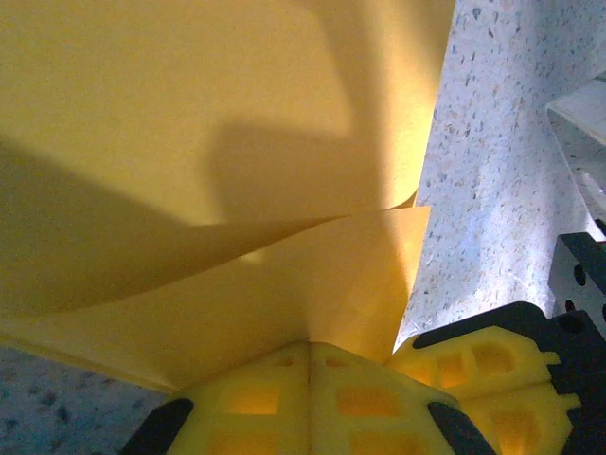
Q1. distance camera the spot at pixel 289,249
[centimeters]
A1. approx. 7.8 cm

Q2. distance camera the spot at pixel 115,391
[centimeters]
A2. approx. 6.3 cm

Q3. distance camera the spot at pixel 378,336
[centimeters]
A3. approx. 11.1 cm

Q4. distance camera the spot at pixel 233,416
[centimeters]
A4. approx. 5.9 cm

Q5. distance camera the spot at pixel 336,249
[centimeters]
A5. approx. 8.7 cm

